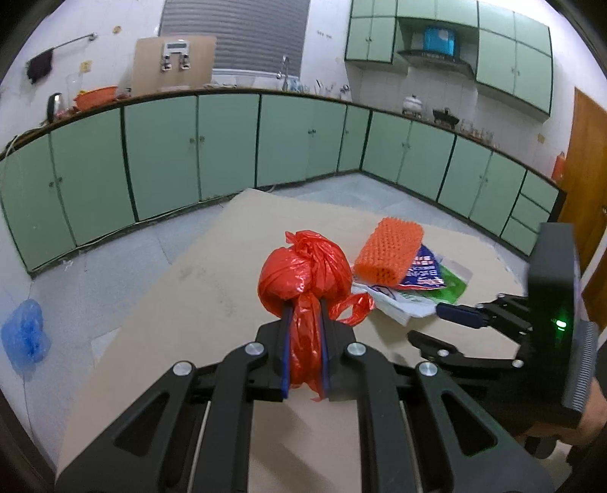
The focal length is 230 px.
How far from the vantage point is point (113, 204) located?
954 millimetres

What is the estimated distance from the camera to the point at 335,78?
2191 millimetres

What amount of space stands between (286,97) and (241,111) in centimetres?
37.5

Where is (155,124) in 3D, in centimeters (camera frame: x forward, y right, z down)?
(92.5, -79.8, -66.6)

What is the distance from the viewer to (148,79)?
86.6cm

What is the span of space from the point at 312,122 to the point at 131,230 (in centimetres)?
153.7

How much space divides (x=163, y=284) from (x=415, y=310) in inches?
10.82

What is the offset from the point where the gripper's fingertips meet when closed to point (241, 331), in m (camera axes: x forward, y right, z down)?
(0.072, -0.059, 0.042)

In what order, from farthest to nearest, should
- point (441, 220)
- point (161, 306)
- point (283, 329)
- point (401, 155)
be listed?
1. point (401, 155)
2. point (441, 220)
3. point (161, 306)
4. point (283, 329)

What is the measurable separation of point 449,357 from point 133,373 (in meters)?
0.259

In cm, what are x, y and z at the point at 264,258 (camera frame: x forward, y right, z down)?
(29.4, -5.1, 1.3)

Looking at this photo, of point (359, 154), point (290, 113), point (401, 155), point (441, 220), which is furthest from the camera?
point (359, 154)

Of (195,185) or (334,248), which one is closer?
(334,248)

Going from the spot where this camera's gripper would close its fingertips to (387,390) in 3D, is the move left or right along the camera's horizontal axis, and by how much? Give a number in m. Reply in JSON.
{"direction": "right", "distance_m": 0.025}

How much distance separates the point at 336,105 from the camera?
1.757 meters

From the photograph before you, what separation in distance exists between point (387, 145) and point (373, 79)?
114.4 centimetres

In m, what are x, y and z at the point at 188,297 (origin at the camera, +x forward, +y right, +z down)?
(0.225, -0.126, 0.052)

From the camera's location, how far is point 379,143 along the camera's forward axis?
220.3cm

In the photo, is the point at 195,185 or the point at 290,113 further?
the point at 290,113

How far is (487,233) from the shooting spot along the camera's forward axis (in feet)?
5.515

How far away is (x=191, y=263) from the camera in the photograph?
268 millimetres

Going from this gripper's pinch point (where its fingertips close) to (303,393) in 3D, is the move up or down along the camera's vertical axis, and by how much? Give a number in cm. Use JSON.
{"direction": "down", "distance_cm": 8.1}

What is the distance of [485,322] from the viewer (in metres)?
0.149

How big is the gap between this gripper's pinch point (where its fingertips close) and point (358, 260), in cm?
14.6

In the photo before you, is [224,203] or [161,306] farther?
[224,203]

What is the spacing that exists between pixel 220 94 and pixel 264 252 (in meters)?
1.281

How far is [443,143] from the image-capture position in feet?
5.630
